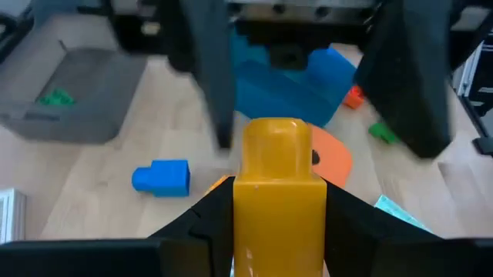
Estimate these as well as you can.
For an observer way out past the blue block at pixel (162,179) and the small yellow plastic block at pixel (280,191), facing the camera, which would be the background object, the blue block at pixel (162,179) or the small yellow plastic block at pixel (280,191)? -> the small yellow plastic block
If the blue block at pixel (162,179) were turned to face toward the small yellow plastic block at pixel (280,191), which way would it face in the image, right or left? -> right
If a depth cutoff kept only the closer of the blue block at pixel (162,179) and the small yellow plastic block at pixel (280,191), would the blue block at pixel (162,179) be kept? -> no
To make the small yellow plastic block at pixel (280,191)'s bounding box enclose the blue block at pixel (162,179) as well, do you extend it on the left or right side? -> left
